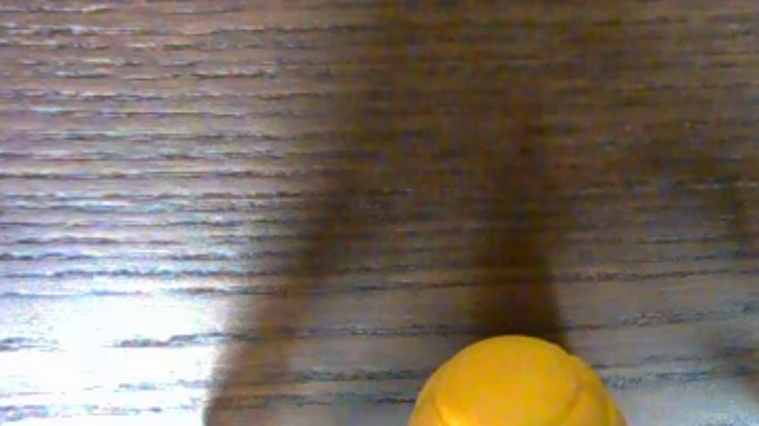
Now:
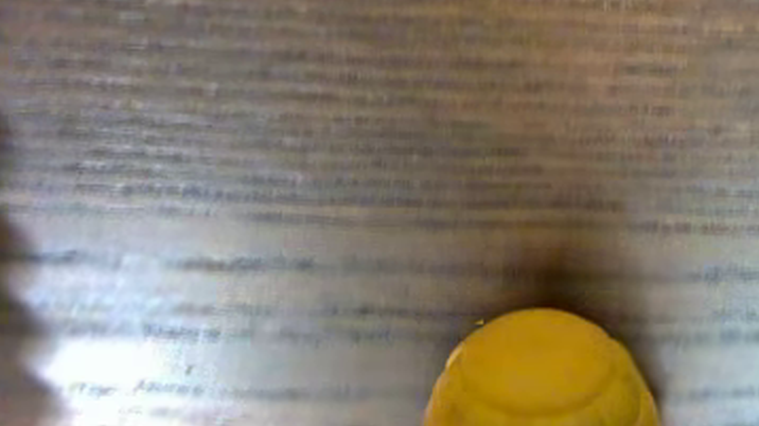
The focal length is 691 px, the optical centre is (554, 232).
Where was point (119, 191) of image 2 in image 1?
[50, 277]
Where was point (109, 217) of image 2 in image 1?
[41, 302]
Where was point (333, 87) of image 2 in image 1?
[252, 165]
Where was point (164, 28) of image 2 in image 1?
[81, 119]
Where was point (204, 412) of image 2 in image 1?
out of view
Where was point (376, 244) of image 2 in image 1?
[308, 312]
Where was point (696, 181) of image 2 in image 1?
[614, 231]
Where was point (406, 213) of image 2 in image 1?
[334, 280]
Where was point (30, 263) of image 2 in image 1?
out of view
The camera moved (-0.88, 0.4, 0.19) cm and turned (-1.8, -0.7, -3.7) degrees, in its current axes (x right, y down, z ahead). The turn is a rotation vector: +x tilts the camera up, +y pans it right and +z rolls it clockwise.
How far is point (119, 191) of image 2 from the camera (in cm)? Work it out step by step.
Match in image 1: (50, 277)
Lens distortion: small
Without the rotation = (50, 277) rotated by (1.8, 0.7, 3.7) degrees = (62, 223)
Disparity in x = 62 - 119 = -57 px
Pixels from centre = 62 - 554 = -492 px
Depth = (focal length * move right - pixels from centre * move ahead) / disparity = (691 * (-0.88) - (-492) * 0.19) / (-57) = (-608.08 - (-93.48)) / (-57) = -514.6 / (-57) = 9.0 cm
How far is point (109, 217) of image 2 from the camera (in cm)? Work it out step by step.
Match in image 1: (41, 302)
Lens distortion: small
Without the rotation = (41, 302) rotated by (1.8, 0.7, 3.7) degrees = (52, 247)
Disparity in x = 52 - 109 = -57 px
Pixels from centre = 52 - 554 = -502 px
Depth = (focal length * move right - pixels from centre * move ahead) / disparity = (691 * (-0.88) - (-502) * 0.19) / (-57) = (-608.08 - (-95.38)) / (-57) = -512.7 / (-57) = 9.0 cm
